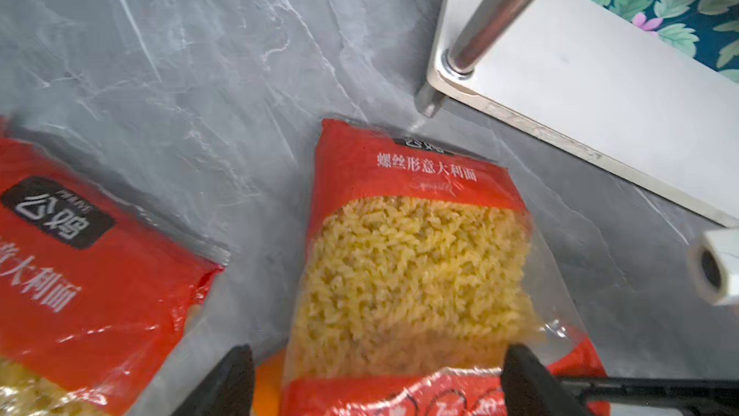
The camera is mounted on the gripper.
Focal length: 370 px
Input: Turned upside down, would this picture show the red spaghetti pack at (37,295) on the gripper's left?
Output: no
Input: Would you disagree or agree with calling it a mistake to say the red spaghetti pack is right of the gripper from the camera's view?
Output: agree
